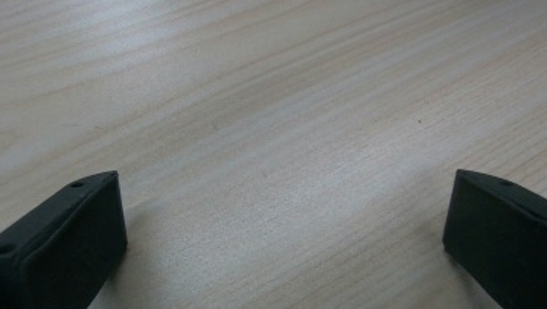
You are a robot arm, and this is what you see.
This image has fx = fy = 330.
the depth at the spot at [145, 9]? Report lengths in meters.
It's 0.168 m away.

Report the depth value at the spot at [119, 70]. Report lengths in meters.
Depth: 0.148 m.

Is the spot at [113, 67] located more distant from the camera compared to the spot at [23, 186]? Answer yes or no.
yes

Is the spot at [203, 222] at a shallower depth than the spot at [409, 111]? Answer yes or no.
yes

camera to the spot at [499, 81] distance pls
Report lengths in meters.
Somewhere near 0.155 m.

